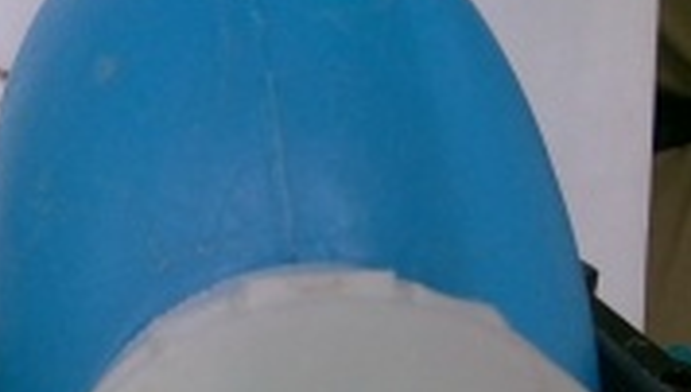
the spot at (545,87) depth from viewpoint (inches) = 13
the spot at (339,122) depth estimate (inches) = 3
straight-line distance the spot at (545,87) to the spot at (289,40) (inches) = 10
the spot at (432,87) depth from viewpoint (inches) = 3
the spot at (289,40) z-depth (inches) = 3
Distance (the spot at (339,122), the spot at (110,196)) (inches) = 1
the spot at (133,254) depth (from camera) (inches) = 3
